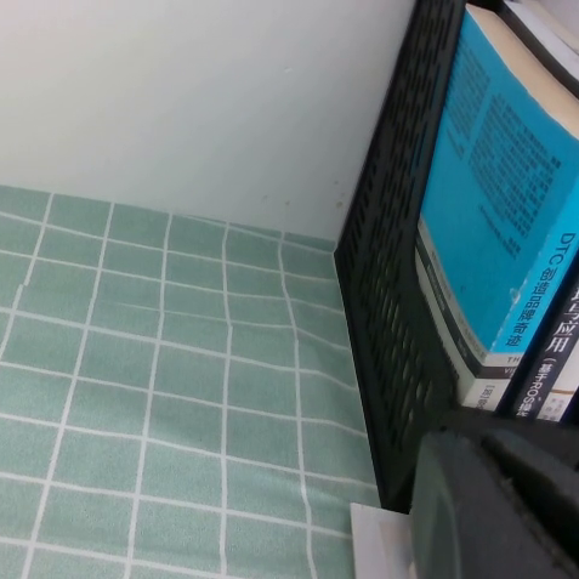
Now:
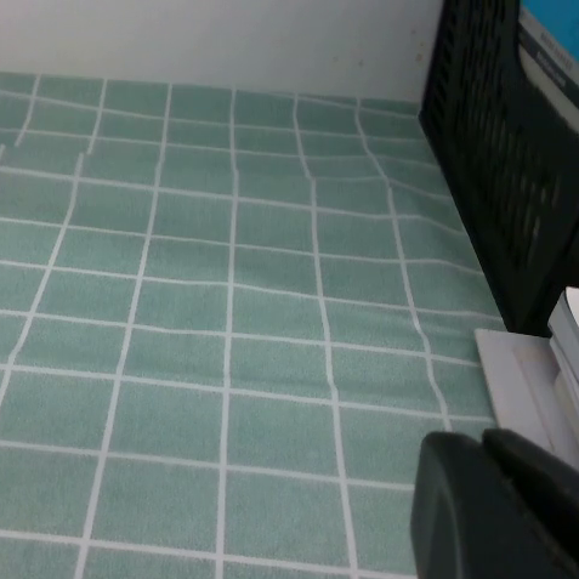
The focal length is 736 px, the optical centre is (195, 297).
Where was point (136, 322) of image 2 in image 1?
[54, 478]
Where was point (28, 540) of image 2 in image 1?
out of view
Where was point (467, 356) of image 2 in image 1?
[342, 527]
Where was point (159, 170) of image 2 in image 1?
[92, 306]
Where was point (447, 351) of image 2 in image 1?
[325, 522]
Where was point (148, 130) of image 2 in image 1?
[87, 251]
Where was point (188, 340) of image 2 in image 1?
[100, 500]
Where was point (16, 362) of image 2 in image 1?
out of view
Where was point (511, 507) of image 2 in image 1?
on the gripper
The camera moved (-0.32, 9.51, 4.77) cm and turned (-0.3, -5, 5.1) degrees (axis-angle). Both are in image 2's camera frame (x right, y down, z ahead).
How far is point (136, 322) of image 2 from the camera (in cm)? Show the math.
In image 1: (54, 478)
Lens distortion: small
Without the rotation = (54, 478) rotated by (0.3, 5, -5.1) degrees = (136, 481)
Shift in y = 481 − 322 = 159 px
Pixels from centre = 481 − 297 = 184 px
Depth = (focal length × move down − pixels from centre × move ahead) / shift = (736 × 9.51 − 184 × 4.77) / 159 = (6999.36 − 877.68) / 159 = 6121.68 / 159 = 38.5 cm
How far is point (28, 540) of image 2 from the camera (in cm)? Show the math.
In image 1: out of view, so can't triangulate
Depth by eye ≈ 28.4 cm
